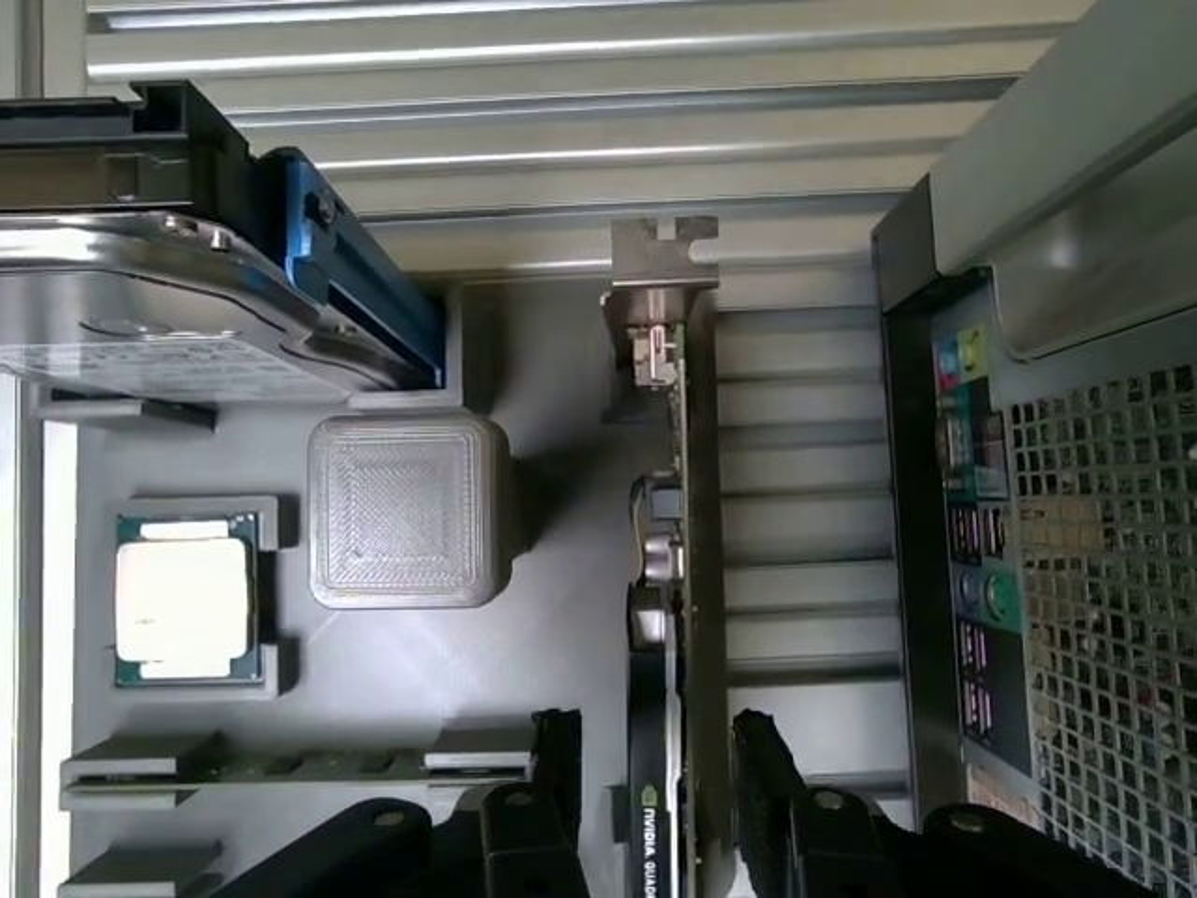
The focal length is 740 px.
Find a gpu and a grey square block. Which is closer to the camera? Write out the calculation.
Gpu: at (677, 541), depth ~ 17.0 cm
Grey square block: at (408, 507), depth ~ 10.6 cm
Comparison: 10.6 < 17.0
Closer: grey square block
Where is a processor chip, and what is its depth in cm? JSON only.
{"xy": [184, 599], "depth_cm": 23.1}
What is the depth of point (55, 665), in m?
0.25
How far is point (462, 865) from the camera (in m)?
0.09
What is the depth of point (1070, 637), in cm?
17.2
